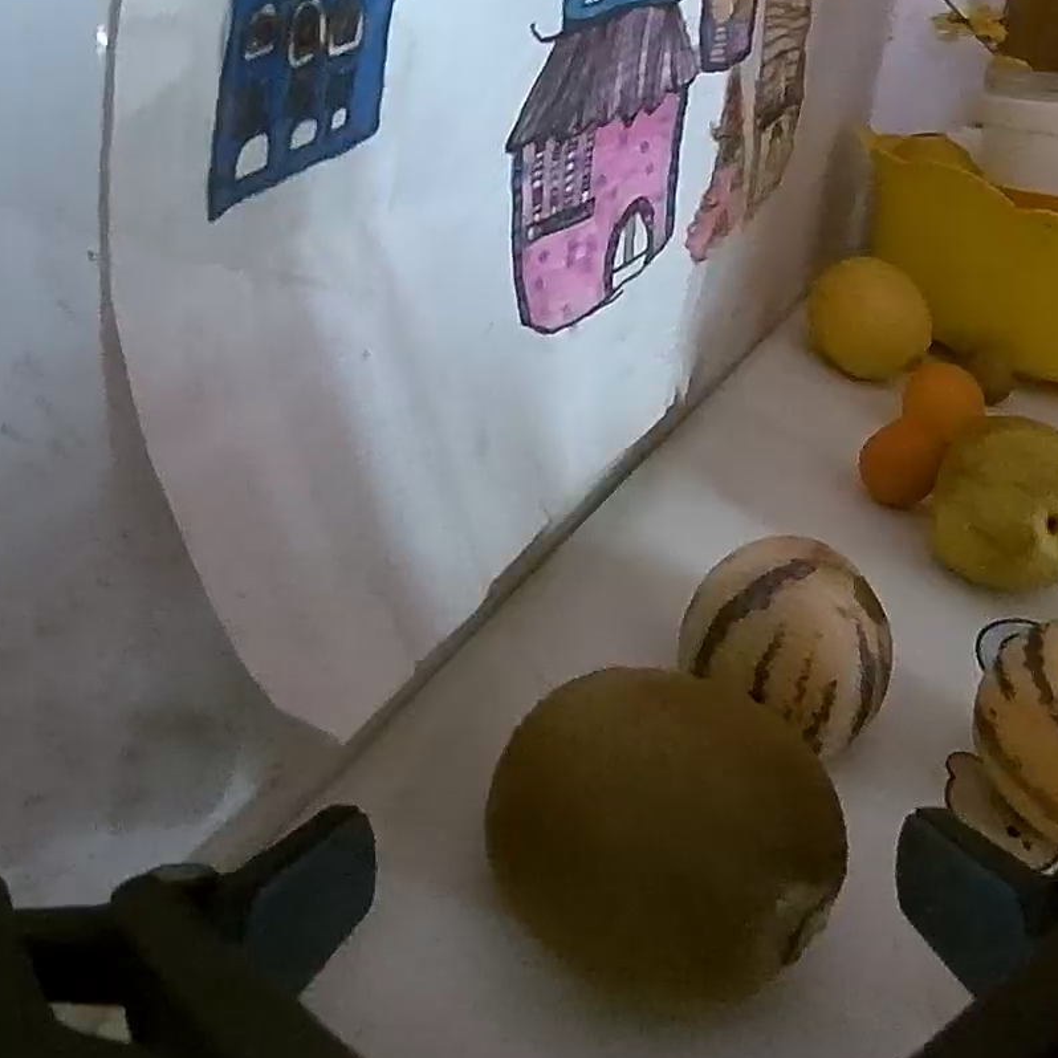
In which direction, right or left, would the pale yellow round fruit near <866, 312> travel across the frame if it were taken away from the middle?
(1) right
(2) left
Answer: (1) right
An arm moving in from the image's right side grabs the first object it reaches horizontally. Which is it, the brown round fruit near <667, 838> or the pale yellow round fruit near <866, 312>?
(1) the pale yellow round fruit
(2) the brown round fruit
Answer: (1) the pale yellow round fruit
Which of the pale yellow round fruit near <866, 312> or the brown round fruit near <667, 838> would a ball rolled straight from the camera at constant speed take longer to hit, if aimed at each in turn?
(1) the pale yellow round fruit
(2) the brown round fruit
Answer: (1) the pale yellow round fruit
